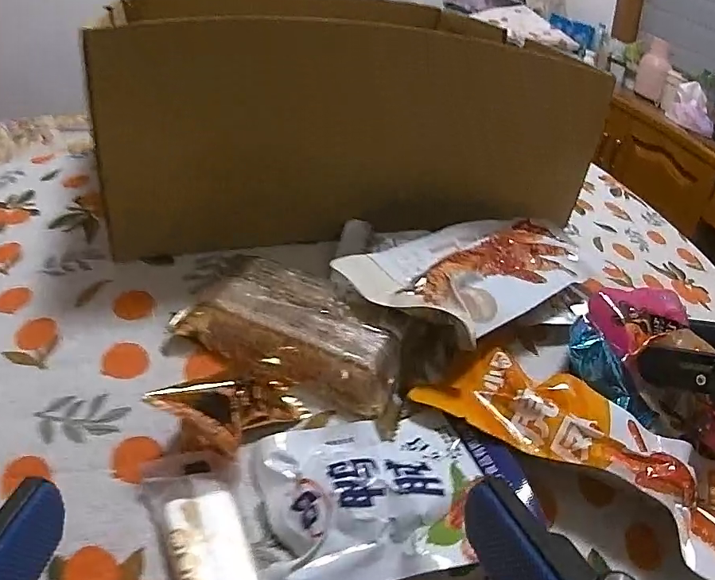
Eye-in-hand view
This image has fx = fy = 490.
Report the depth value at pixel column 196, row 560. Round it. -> I'd say 11 centimeters.
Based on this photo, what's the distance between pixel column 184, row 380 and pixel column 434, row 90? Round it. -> The distance is about 18 centimeters.
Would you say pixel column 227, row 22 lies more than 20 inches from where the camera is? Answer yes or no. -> No.
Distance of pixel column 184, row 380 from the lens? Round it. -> Pixel column 184, row 380 sits about 18 centimeters away.
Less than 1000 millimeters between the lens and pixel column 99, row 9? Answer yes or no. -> No.
